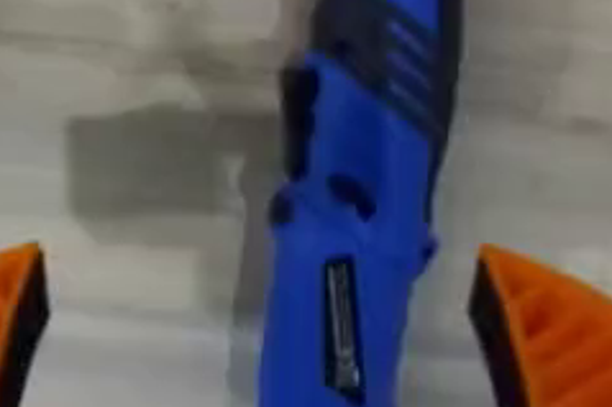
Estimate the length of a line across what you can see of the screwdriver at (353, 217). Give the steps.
Actual span ≈ 5.2 cm
Opposite edges: (272, 207), (434, 227)
Apparent span = √((434 − 272)² + (227 − 207)²) = 163 px
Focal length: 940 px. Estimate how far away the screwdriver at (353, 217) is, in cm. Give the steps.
Distance from the camera = focal length × actual span / apparent span = 940 × 5.2 / 163 = 30.0 cm
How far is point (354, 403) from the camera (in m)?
0.302
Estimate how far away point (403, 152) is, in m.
0.282
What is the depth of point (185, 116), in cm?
31.6
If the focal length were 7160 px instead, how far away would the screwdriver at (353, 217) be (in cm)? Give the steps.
Distance from the camera = focal length × actual span / apparent span = 7160 × 5.2 / 163 = 228.4 cm
